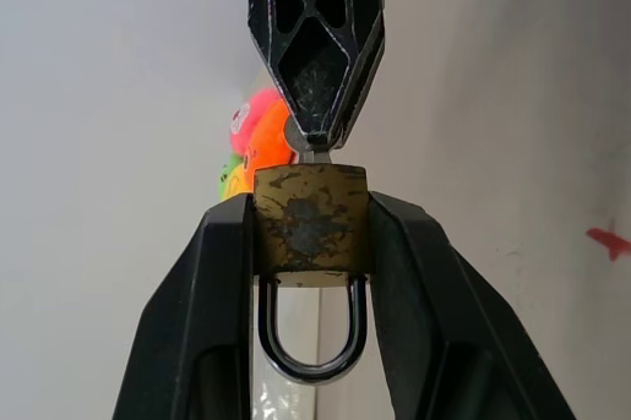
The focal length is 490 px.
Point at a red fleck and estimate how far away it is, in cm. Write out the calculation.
Pixel: (618, 245)
Endpoints: (587, 233), (628, 255)
Apparent size = sqrt((628 - 587)**2 + (255 - 233)**2) = 47 px
Physical size ~ 1.3 cm
Depth = focal length * physical size / apparent size = 490 * 1.3 / 47 = 13.6 cm
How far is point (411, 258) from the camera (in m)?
0.072
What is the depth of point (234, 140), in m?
0.601
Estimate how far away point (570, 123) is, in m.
0.162
